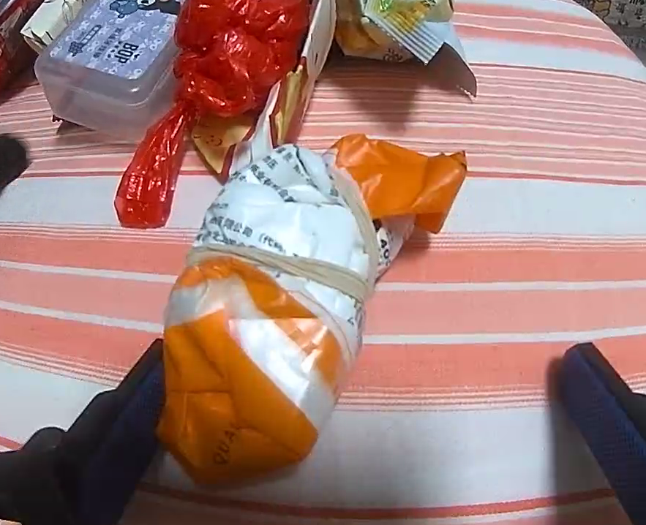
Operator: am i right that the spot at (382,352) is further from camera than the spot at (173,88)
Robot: no
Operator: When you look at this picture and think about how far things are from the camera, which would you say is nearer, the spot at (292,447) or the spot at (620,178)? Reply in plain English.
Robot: That's the spot at (292,447).
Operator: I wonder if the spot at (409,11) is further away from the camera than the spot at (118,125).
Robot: no
